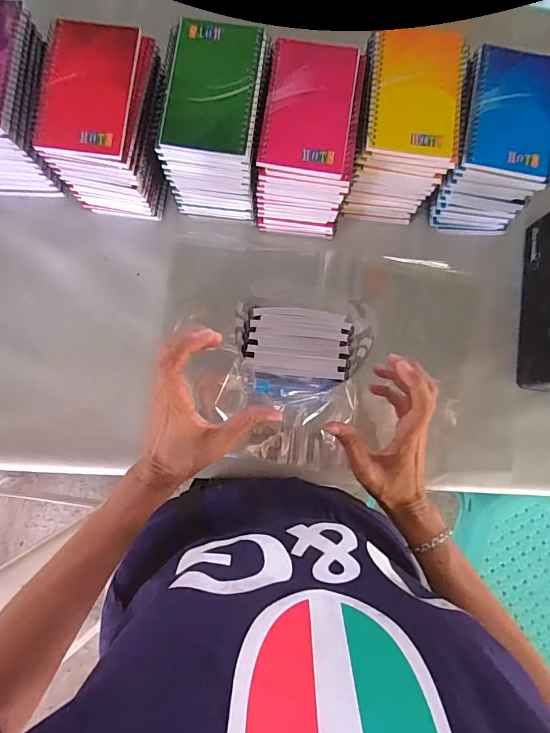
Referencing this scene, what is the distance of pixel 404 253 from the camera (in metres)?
0.513

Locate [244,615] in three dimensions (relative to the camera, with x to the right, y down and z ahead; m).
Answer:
(-0.016, 0.136, 0.231)

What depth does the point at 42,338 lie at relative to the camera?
19.31 inches

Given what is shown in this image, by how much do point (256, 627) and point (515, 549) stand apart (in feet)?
2.225

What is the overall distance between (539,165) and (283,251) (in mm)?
271

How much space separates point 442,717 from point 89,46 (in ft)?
1.822

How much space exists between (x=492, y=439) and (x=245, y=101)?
0.446 metres

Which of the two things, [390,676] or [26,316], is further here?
[26,316]

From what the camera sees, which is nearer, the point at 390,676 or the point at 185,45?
the point at 390,676

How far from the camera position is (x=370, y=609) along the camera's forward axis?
24.6 centimetres

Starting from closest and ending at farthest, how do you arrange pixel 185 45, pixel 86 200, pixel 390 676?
pixel 390 676, pixel 185 45, pixel 86 200

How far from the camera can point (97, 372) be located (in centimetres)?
49.6

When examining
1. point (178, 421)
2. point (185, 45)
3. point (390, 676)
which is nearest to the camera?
point (390, 676)

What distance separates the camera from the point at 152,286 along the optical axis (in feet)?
1.640

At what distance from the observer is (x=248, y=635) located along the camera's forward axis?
8.65 inches

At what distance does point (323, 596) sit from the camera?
0.839 ft

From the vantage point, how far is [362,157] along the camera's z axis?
411 millimetres

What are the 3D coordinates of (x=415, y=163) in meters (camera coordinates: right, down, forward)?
(0.137, -0.198, 0.412)

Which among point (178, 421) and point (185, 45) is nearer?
point (178, 421)

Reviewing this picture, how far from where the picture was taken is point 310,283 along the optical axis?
50.6cm

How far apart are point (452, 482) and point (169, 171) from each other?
1.488 ft

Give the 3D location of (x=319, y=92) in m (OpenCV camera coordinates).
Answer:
(0.042, -0.259, 0.400)

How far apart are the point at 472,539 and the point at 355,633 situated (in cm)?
62.1
